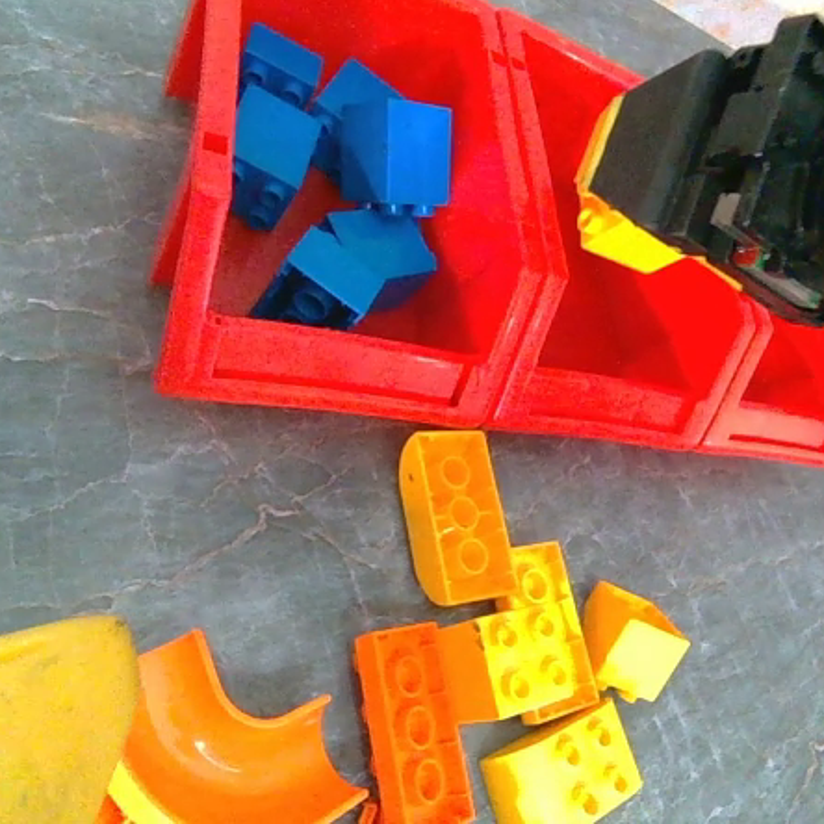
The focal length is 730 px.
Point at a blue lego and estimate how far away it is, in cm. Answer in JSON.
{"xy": [275, 132], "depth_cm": 27.8}
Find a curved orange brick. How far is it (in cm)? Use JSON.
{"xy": [210, 763], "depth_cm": 19.8}
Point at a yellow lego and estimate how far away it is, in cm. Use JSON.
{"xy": [568, 772], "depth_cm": 25.3}
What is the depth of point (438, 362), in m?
0.264
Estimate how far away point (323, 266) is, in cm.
24.7
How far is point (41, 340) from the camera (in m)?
0.236
